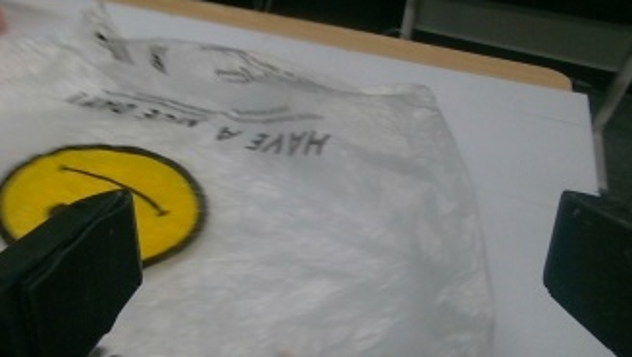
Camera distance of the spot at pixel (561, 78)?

Its depth is about 405 millimeters.

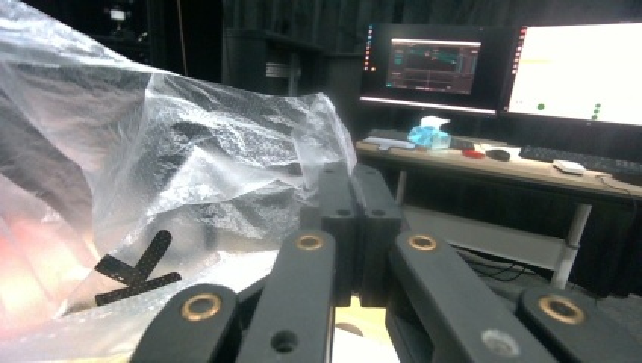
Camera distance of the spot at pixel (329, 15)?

Its depth is about 1839 millimeters.

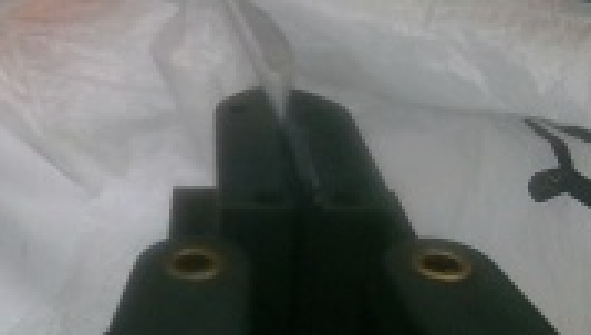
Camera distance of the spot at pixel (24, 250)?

Its depth is about 255 millimeters.

